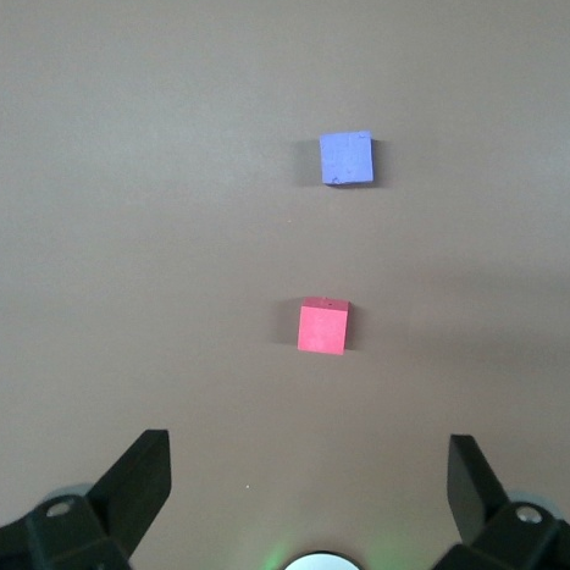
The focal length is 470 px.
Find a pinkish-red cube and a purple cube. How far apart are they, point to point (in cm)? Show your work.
Pinkish-red cube: at (324, 316), depth ≈ 60.9 cm
Purple cube: at (348, 164), depth ≈ 57.5 cm
Difference in the image plane ≈ 19.0 cm
Depth difference = 60.9 - 57.5 = 3.4 cm
Straight-line distance = √(difference in the image plane² + depth difference²) = √(19.0² + 3.4²) = 19.3 cm
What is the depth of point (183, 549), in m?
0.738
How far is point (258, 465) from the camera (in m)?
0.709
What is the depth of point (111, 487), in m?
0.115
